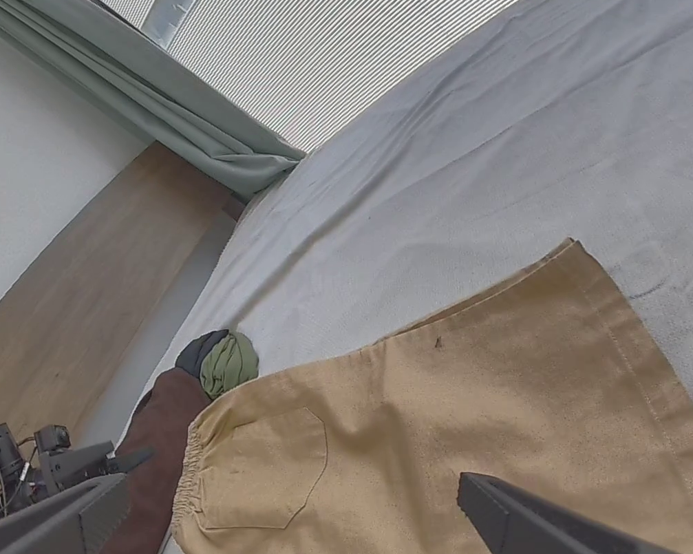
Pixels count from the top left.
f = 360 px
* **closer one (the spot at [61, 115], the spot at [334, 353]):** The spot at [334, 353]
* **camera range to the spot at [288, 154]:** 50.8 in
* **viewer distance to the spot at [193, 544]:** 11.1 in
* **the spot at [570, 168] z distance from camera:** 12.3 in
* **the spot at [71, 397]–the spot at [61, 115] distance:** 41.6 in
